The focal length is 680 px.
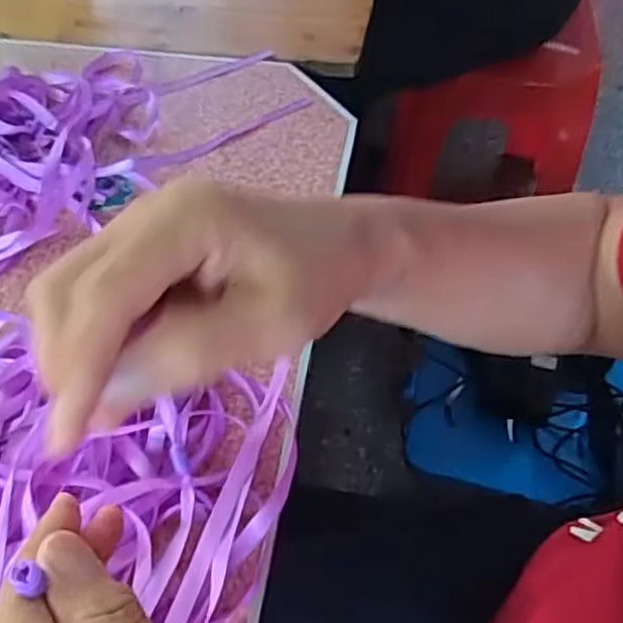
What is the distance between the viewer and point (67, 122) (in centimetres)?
51.9

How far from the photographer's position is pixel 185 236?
0.683 ft

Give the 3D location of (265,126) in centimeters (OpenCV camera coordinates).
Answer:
(-4.1, -15.0, 54.3)

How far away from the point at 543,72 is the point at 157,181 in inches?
29.71

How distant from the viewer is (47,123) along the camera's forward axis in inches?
20.65

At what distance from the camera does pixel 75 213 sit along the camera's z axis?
48.2 cm

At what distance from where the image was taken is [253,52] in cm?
60.3

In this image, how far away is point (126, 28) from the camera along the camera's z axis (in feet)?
2.059

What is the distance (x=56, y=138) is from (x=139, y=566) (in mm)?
328

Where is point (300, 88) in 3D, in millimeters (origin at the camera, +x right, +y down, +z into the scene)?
(-14, -188, 568)

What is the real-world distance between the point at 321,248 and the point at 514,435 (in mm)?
605

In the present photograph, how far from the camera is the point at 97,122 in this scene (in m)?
0.528

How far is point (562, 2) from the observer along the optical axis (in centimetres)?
96.0

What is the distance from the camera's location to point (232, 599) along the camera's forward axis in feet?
1.124

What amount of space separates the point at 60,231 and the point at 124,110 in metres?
0.129

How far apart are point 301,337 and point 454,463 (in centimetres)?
56.3

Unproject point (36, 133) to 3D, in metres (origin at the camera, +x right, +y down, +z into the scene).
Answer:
(-0.221, -0.142, 0.512)

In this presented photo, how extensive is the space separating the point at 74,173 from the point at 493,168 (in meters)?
1.198
